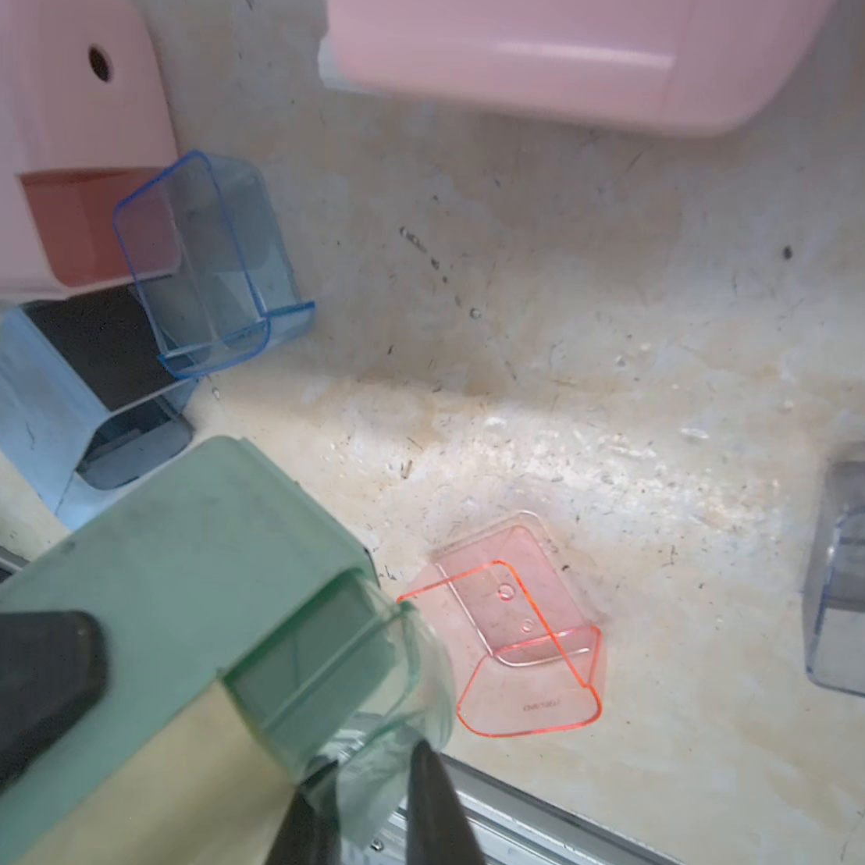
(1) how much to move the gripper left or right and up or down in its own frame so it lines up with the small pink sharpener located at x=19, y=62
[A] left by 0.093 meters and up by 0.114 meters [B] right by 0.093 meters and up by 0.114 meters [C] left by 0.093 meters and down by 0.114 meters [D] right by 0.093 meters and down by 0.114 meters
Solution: A
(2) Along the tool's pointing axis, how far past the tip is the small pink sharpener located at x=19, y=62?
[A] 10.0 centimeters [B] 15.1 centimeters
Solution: A
